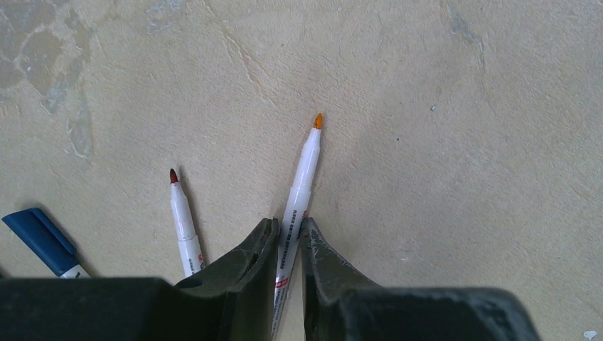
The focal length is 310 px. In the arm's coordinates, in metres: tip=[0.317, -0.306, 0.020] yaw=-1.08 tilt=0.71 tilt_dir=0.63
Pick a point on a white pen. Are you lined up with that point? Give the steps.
White pen: at (296, 207)
Where the gripper would land if lowered straight down: (291, 222)
Error right in the picture ≈ 0.003 m
Error up in the picture ≈ 0.008 m
Picture right, in the arm's axes = (cos(yaw), sin(yaw)) = (cos(-1.08), sin(-1.08)) = (0.471, -0.882)
Picture up, in the arm's axes = (-sin(yaw), cos(yaw)) = (0.882, 0.471)
Move = error right × picture right + error up × picture up = 0.003 × (0.471, -0.882) + 0.008 × (0.882, 0.471) = (0.008, 0.001) m
New position = tip + move = (0.317, -0.306) + (0.008, 0.001) = (0.325, -0.305) m
Length of the move = √(0.008² + 0.001²) = 0.008 m
Lined up (within 0.02 m)? 0.008 < 0.02, so yes
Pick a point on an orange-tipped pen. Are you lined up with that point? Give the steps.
Orange-tipped pen: at (319, 116)
Where the gripper would land if lowered straight down: (291, 222)
Error right in the picture ≈ 0.013 m
Error up in the picture ≈ 0.051 m
Picture right, in the arm's axes = (cos(yaw), sin(yaw)) = (cos(-1.08), sin(-1.08)) = (0.471, -0.882)
Picture up, in the arm's axes = (-sin(yaw), cos(yaw)) = (0.882, 0.471)
Move = error right × picture right + error up × picture up = 0.013 × (0.471, -0.882) + 0.051 × (0.882, 0.471) = (0.051, 0.013) m
New position = tip + move = (0.317, -0.306) + (0.051, 0.013) = (0.368, -0.293) m
Length of the move = √(0.051² + 0.013²) = 0.053 m
Lined up (within 0.02 m)? 0.053 ≥ 0.02, so no
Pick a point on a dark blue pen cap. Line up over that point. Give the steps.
Dark blue pen cap: at (28, 222)
Where the gripper would land if lowered straight down: (291, 222)
Error right in the picture ≈ -0.138 m
Error up in the picture ≈ -0.004 m
Picture right, in the arm's axes = (cos(yaw), sin(yaw)) = (cos(-1.08), sin(-1.08)) = (0.471, -0.882)
Picture up, in the arm's axes = (-sin(yaw), cos(yaw)) = (0.882, 0.471)
Move = error right × picture right + error up × picture up = -0.138 × (0.471, -0.882) + (-0.004) × (0.882, 0.471) = (-0.069, 0.120) m
New position = tip + move = (0.317, -0.306) + (-0.069, 0.120) = (0.248, -0.186) m
Length of the move = √((-0.069)² + 0.120²) = 0.138 m
Already lined up (within 0.02 m)? 0.138 ≥ 0.02, so no
